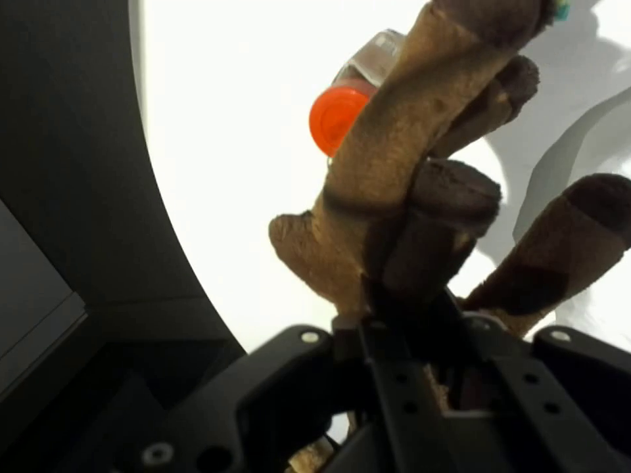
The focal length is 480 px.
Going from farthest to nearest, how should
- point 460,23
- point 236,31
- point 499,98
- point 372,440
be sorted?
point 236,31, point 499,98, point 460,23, point 372,440

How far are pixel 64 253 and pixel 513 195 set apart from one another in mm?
2201

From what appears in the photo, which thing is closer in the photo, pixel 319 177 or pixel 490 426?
pixel 490 426

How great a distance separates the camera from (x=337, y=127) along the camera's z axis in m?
0.27

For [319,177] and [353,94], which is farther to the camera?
[319,177]

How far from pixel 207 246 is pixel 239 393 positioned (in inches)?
17.79

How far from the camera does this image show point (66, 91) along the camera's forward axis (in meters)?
1.59

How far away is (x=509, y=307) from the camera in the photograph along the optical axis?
0.497ft

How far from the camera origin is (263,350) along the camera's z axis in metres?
0.12

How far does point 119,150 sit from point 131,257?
521 millimetres

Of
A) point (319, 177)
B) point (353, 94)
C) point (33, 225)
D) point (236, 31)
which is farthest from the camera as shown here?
point (33, 225)

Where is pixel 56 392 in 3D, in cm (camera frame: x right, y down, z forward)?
(-114.8, 69.2, 212.8)

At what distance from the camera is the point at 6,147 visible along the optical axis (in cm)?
187.3

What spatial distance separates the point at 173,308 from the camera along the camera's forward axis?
6.929 ft

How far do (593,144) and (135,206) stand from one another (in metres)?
1.72

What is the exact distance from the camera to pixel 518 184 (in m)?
0.36

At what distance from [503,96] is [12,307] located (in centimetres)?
231.9

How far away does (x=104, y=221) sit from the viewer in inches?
75.88

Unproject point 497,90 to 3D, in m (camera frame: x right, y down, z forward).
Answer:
(0.050, -0.040, 0.133)

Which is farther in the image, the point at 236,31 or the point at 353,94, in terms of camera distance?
the point at 236,31

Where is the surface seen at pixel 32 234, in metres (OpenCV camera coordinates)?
(-1.271, -0.010, 2.166)

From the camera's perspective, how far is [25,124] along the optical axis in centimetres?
175.9

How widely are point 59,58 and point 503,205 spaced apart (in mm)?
1592
